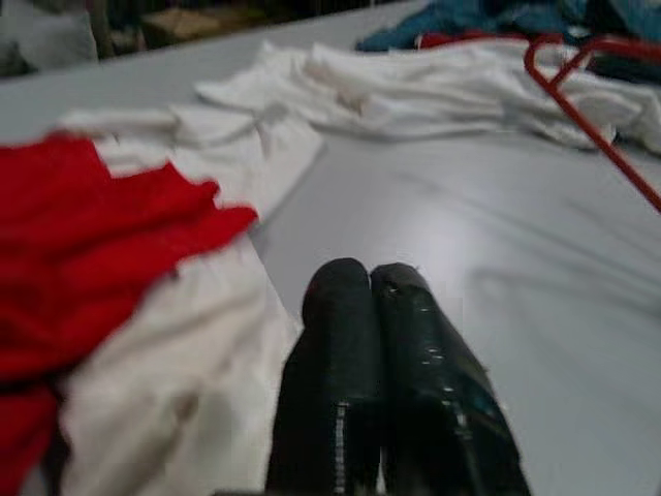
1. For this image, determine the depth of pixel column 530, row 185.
351 millimeters
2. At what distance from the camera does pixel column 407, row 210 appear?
319 millimeters
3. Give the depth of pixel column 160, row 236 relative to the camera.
229 millimeters
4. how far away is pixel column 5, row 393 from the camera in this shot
161 millimeters
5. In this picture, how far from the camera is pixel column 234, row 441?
148 millimeters
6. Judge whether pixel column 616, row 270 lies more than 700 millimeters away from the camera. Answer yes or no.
no
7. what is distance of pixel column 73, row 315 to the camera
170 millimeters
